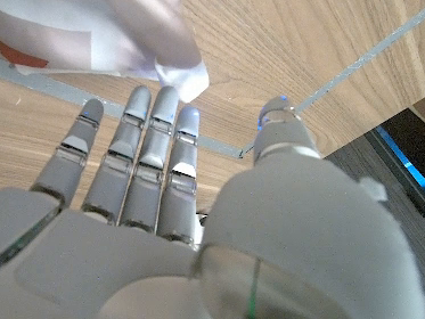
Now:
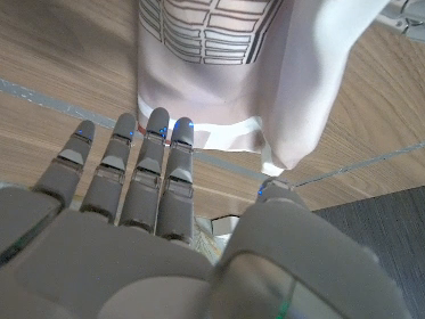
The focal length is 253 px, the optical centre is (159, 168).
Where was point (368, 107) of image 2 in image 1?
out of view
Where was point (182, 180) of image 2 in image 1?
moved
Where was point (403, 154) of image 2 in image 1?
[345, 81]
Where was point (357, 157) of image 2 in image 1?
[300, 93]
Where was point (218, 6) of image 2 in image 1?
out of view
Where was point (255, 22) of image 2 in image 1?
out of view
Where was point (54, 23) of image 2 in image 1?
out of view
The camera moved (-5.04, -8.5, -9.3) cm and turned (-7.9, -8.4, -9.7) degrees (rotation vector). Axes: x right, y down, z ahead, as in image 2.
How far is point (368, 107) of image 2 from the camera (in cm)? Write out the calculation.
Match in image 1: out of view, so can't triangulate
Depth by eye ≈ 28.0 cm
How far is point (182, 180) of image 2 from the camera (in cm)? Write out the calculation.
Match in image 1: it moved, so can't triangulate
Depth by eye ≈ 12.4 cm
